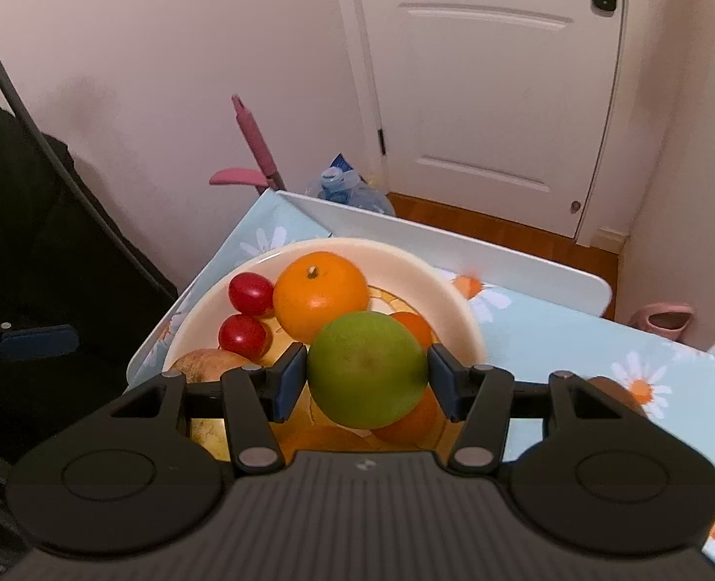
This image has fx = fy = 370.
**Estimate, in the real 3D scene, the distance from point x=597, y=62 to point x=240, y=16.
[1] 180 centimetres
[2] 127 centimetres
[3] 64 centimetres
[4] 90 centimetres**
[4] 90 centimetres

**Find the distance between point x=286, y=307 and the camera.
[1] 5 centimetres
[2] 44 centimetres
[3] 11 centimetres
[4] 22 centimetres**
[4] 22 centimetres

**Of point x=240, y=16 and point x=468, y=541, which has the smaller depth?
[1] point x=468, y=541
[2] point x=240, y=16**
[1] point x=468, y=541

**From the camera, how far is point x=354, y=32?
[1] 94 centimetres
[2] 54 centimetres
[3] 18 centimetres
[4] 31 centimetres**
[1] 94 centimetres

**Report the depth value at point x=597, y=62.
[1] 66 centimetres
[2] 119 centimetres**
[1] 66 centimetres

